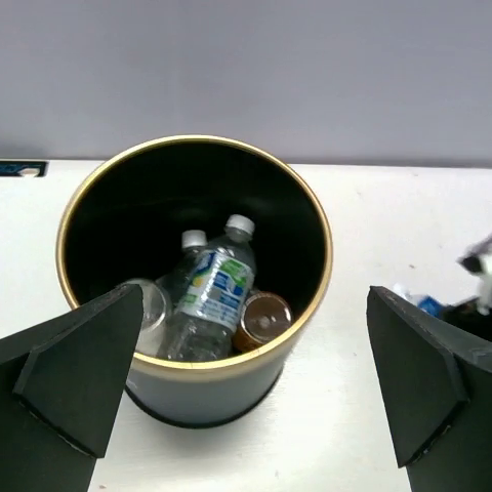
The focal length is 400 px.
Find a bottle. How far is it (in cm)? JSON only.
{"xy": [203, 323], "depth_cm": 38.7}
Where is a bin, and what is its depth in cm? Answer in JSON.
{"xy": [170, 185], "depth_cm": 42.1}
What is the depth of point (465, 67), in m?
0.597
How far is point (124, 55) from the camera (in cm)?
52.9
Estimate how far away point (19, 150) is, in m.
0.650
